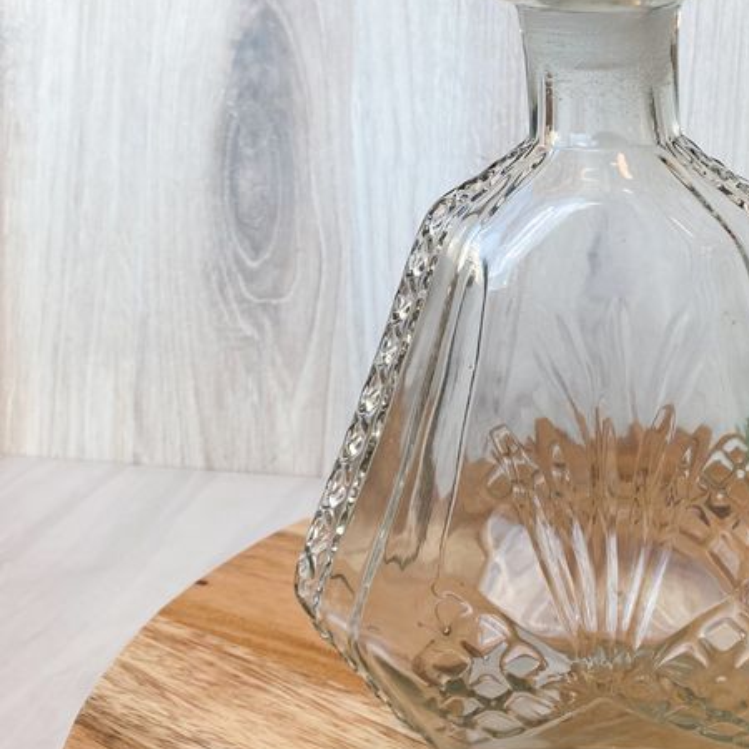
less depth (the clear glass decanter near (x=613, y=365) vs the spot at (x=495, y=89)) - The clear glass decanter near (x=613, y=365)
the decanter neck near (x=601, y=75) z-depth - 0.557m
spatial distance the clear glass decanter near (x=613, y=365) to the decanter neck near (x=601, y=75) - 0.070m
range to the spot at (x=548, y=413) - 0.563m
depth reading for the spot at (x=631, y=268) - 0.560m
